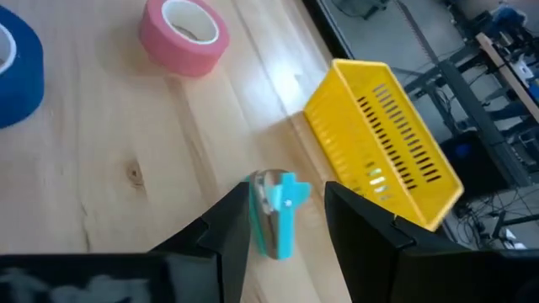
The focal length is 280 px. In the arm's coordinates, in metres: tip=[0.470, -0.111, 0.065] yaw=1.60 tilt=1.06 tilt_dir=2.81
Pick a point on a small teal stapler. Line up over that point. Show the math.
Small teal stapler: pixel (278, 214)
Where the gripper would land: (219, 242)
Error right in the picture ≈ 0.022 m
Error up in the picture ≈ 0.012 m
Picture right, in the arm's axes = (cos(yaw), sin(yaw)) = (cos(1.60), sin(1.60)) = (-0.029, 1.000)
Picture up, in the arm's axes = (-sin(yaw), cos(yaw)) = (-1.000, -0.029)
Move = error right × picture right + error up × picture up = 0.022 × (-0.029, 1.000) + 0.012 × (-1.000, -0.029) = (-0.013, 0.022) m
Target = tip + move = (0.470, -0.111) + (-0.013, 0.022) = (0.457, -0.089) m
Length of the move = √((-0.013)² + 0.022²) = 0.026 m
Already lined up (within 0.02 m)? 0.026 ≥ 0.02, so no
